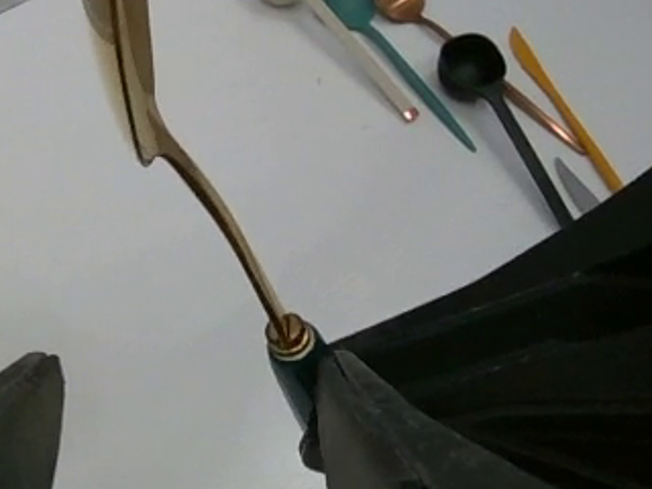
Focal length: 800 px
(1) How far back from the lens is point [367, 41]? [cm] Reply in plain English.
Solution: I'd estimate 61.6 cm.
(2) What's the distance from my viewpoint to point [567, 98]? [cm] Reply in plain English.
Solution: That's 61.8 cm.
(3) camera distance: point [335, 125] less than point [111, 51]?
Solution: No.
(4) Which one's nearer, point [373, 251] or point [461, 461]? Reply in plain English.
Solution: Point [461, 461] is closer to the camera.
